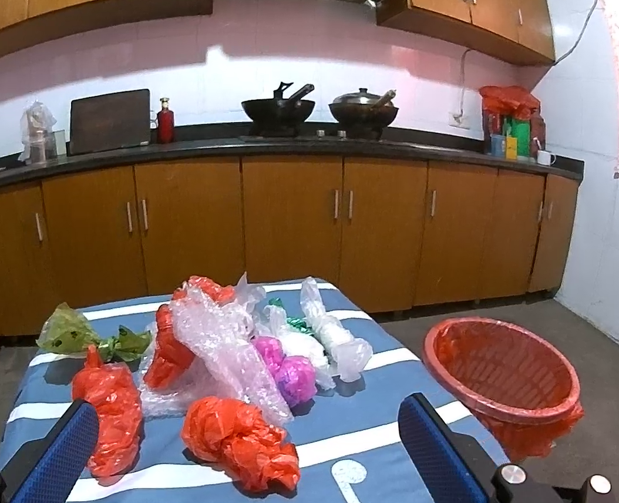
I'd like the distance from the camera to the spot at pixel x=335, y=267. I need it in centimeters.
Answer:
144.6 centimeters
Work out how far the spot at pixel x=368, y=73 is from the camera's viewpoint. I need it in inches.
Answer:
70.8 inches
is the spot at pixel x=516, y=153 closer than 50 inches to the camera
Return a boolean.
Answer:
false
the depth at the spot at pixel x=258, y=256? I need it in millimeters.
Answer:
1348 millimeters
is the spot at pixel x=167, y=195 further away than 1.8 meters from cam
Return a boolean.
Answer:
false
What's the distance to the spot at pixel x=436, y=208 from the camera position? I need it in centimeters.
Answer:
148.5 centimeters
